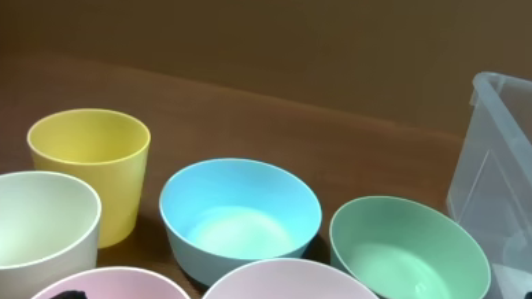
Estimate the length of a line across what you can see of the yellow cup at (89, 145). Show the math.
Physical span ≈ 8.5 cm
Edges: (62, 112), (137, 204)
Span in the image = √((137 - 62)² + (204 - 112)²) = 119 px
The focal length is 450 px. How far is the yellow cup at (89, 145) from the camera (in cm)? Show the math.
Depth = focal length · physical span / span in the image = 450 · 8.5 / 119 = 32.1 cm
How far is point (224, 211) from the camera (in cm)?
38.2
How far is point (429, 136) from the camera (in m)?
0.61
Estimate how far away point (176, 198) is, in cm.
33.7
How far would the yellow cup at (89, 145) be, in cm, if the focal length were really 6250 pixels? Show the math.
Depth = focal length · physical span / span in the image = 6250 · 8.5 / 119 = 446.4 cm
